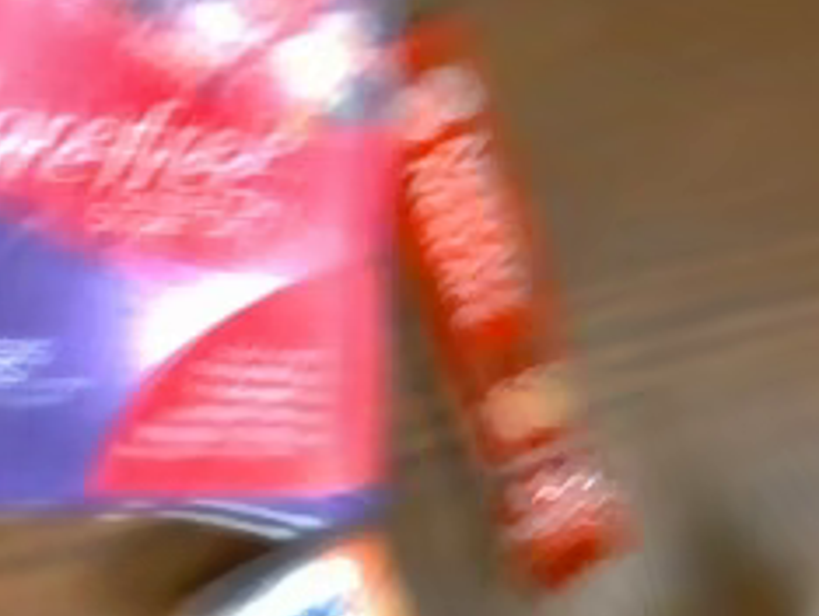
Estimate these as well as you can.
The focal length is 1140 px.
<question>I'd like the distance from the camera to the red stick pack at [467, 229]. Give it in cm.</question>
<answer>It's roughly 30.6 cm from the lens.</answer>
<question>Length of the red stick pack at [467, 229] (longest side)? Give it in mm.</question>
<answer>About 152 mm.</answer>
